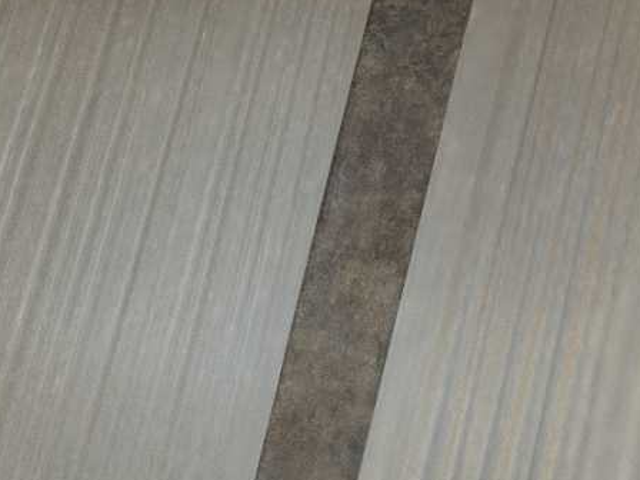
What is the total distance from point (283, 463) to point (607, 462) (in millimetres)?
2782

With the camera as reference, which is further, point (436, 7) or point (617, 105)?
point (436, 7)

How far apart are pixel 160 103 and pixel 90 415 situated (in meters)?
3.08

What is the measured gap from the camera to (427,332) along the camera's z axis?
1074 centimetres

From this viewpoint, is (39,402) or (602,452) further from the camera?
(39,402)

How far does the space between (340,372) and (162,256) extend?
2.01 meters

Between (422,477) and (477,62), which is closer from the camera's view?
(422,477)

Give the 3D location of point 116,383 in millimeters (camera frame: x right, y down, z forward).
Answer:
(-1820, 1289, 11250)

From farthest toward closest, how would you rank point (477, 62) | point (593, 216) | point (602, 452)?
point (477, 62)
point (593, 216)
point (602, 452)

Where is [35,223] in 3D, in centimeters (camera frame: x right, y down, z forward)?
(-268, -14, 1202)

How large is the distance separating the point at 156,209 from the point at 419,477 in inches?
140

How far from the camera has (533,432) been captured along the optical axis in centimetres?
1027

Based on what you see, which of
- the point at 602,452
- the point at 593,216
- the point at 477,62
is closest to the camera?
the point at 602,452

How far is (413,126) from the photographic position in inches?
459

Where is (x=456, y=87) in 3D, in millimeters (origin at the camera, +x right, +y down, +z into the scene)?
(1240, -1367, 11517)

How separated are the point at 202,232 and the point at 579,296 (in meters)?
3.47

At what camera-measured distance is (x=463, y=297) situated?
35.7ft

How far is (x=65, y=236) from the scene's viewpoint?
39.3ft

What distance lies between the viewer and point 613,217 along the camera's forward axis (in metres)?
10.7

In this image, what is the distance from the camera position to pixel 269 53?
12.1 metres

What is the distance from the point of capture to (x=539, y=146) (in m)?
11.1

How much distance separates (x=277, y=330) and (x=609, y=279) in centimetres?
291

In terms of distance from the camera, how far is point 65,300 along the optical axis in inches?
459
